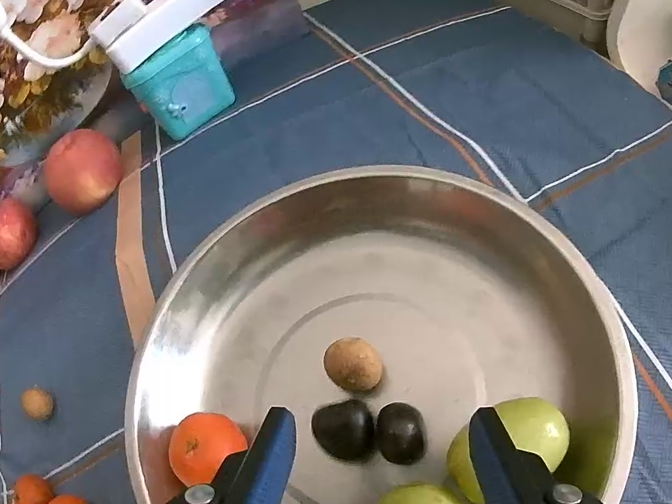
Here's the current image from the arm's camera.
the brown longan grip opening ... 3.0 cm
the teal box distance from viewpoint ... 27.7 cm
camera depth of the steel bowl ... 19.2 cm
